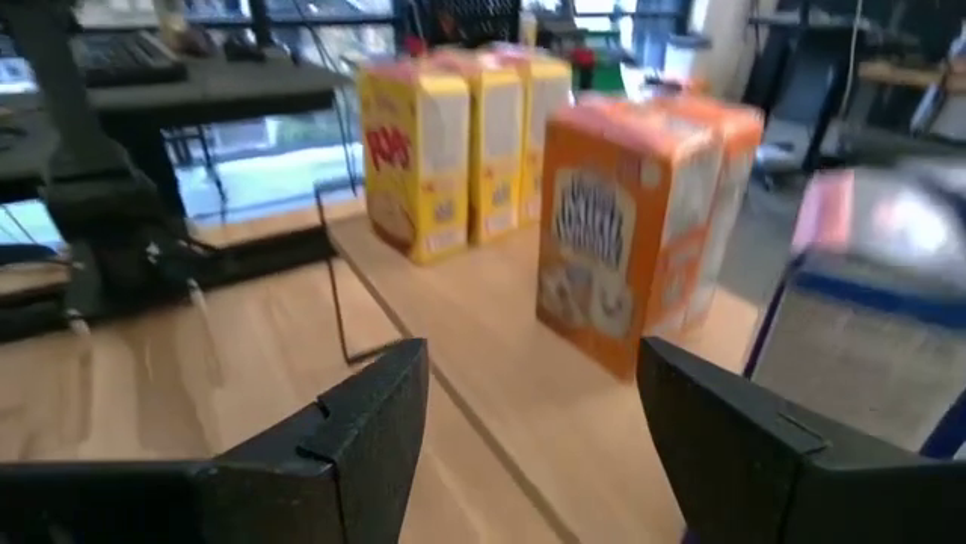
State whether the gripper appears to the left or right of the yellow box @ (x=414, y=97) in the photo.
right

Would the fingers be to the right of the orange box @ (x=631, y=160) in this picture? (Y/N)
N

